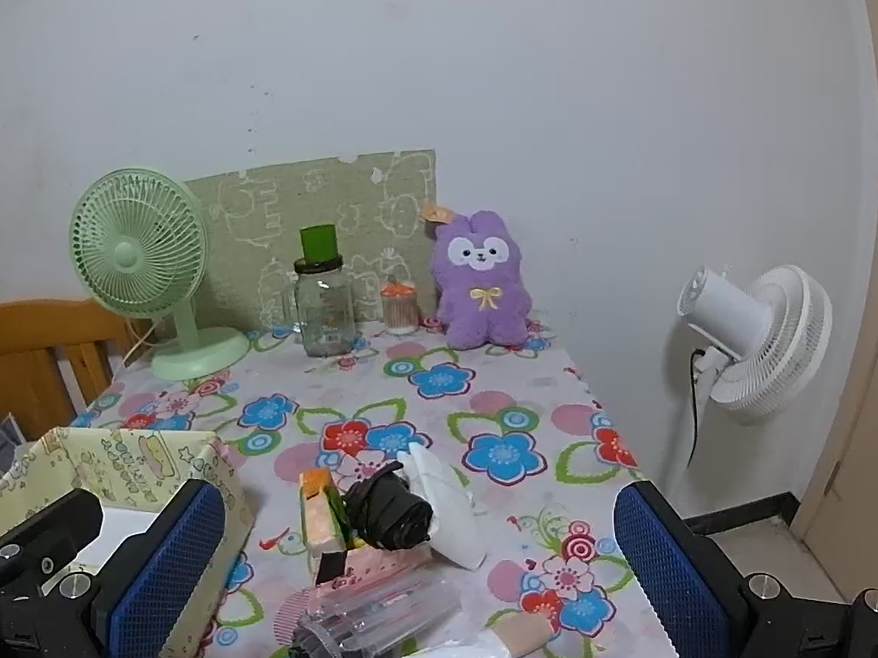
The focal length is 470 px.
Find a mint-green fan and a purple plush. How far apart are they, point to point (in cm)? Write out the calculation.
Mint-green fan: at (139, 245), depth ≈ 53.2 cm
Purple plush: at (474, 263), depth ≈ 68.1 cm
Offset in the image plane ≈ 45.0 cm
Depth offset = 68.1 − 53.2 = 14.9 cm
Straight-line distance = √(offset in the image plane² + depth offset²) = √(45.0² + 14.9²) = 47.4 cm
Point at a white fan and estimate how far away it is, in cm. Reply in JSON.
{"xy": [767, 335], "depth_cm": 61.0}
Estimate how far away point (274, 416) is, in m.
0.55
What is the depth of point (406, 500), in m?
0.28
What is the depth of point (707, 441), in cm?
97.7
